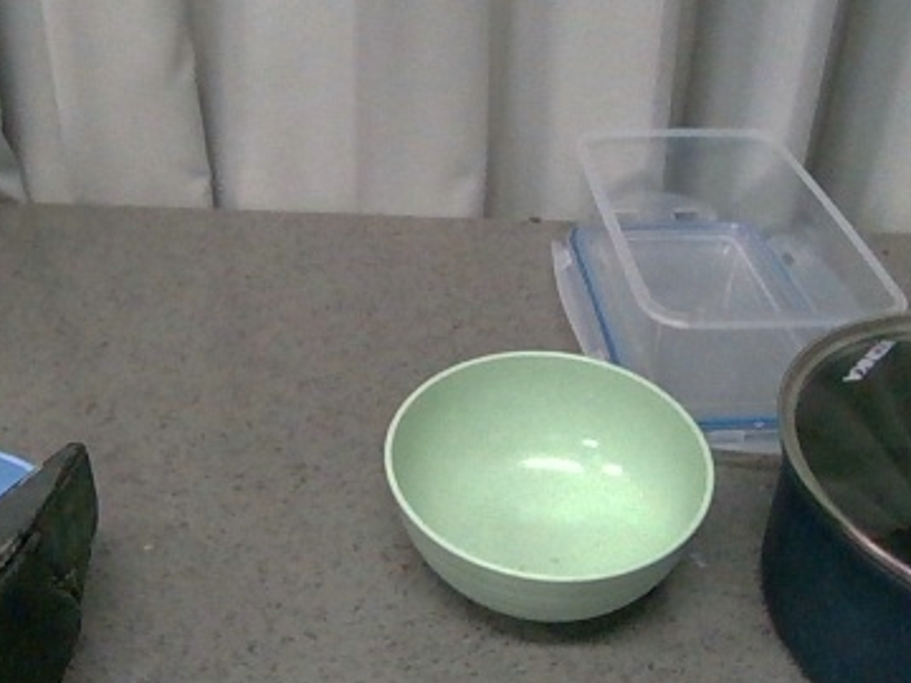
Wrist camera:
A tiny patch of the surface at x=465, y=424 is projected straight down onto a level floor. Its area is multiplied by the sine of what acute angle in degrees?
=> 27
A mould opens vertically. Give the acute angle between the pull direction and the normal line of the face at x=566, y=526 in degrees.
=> 6
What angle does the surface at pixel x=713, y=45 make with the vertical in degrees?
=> 1
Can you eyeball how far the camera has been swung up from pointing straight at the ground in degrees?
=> 55
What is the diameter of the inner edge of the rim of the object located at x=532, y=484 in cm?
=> 13
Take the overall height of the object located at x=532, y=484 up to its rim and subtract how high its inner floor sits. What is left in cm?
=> 5
